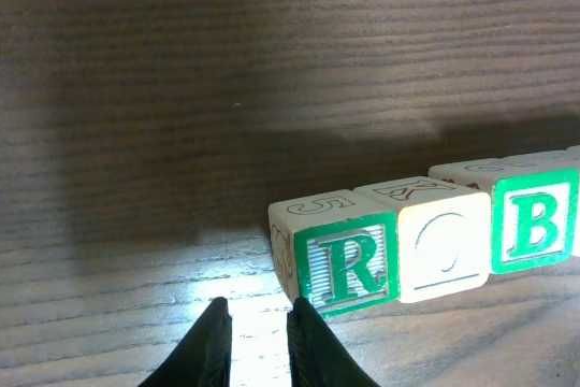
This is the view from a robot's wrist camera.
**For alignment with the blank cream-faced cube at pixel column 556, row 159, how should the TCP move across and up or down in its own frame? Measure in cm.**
right: 10.4 centimeters; up: 3.1 centimeters

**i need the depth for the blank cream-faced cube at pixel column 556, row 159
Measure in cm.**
11.9 centimeters

